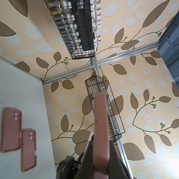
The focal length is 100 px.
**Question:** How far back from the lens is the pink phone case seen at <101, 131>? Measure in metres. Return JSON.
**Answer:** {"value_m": 0.072}

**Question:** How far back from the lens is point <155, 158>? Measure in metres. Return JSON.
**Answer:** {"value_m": 0.575}

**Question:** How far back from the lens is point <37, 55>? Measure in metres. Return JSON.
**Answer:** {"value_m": 0.572}

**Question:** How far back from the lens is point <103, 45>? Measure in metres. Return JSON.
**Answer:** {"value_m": 0.626}

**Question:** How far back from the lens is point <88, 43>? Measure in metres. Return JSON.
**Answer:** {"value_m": 0.335}

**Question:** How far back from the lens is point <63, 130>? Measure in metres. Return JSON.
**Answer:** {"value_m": 0.723}

